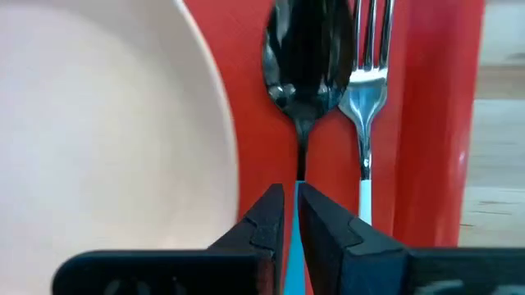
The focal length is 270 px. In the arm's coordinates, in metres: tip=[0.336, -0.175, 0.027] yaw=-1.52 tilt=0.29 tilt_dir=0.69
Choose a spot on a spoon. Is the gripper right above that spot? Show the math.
Spoon: at (305, 65)
Going straight down, the gripper lands at: (298, 176)
Offset right in the image ≈ 0.004 m
Offset up in the image ≈ 0.055 m
Image right, in the arm's axes = (cos(yaw), sin(yaw)) = (cos(-1.52), sin(-1.52)) = (0.051, -0.999)
Image up, in the arm's axes = (-sin(yaw), cos(yaw)) = (0.999, 0.051)
Move = offset right × image right + offset up × image up = 0.004 × (0.051, -0.999) + 0.055 × (0.999, 0.051) = (0.055, -0.001) m
Target = tip + move = (0.336, -0.175) + (0.055, -0.001) = (0.391, -0.176) m
Distance to move = √(0.055² + (-0.001)²) = 0.055 m
Lined up (within 0.02 m)? 0.055 ≥ 0.02, so no
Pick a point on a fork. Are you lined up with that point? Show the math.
Fork: at (371, 49)
Going straight down, the gripper lands at: (298, 176)
Offset right in the image ≈ 0.034 m
Offset up in the image ≈ 0.063 m
Image right, in the arm's axes = (cos(yaw), sin(yaw)) = (cos(-1.52), sin(-1.52)) = (0.051, -0.999)
Image up, in the arm's axes = (-sin(yaw), cos(yaw)) = (0.999, 0.051)
Move = offset right × image right + offset up × image up = 0.034 × (0.051, -0.999) + 0.063 × (0.999, 0.051) = (0.065, -0.031) m
Target = tip + move = (0.336, -0.175) + (0.065, -0.031) = (0.401, -0.206) m
Distance to move = √(0.065² + (-0.031)²) = 0.072 m
Lined up (within 0.02 m)? 0.072 ≥ 0.02, so no
